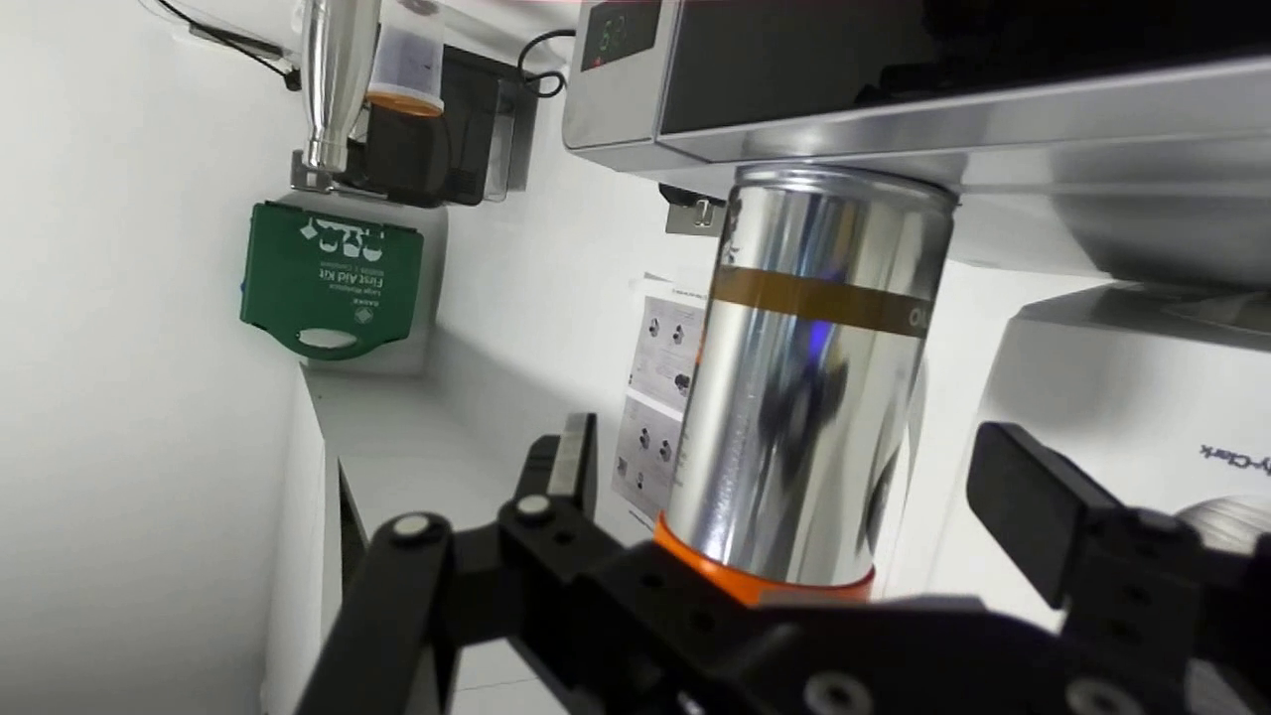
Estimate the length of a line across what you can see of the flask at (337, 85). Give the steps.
Actual size ≈ 6.3 cm
Opposite edges: (302, 84), (366, 87)
Size in pixels = √((366 - 302)² + (87 - 84)²) = 64 px
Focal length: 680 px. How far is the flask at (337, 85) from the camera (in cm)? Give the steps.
Depth = focal length × actual size / size in pixels = 680 × 6.3 / 64 = 66.9 cm
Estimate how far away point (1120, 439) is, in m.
0.264
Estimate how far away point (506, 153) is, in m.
1.192
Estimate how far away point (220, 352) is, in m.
1.531
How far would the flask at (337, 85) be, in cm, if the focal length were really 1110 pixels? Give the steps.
Depth = focal length × actual size / size in pixels = 1110 × 6.3 / 64 = 109.3 cm
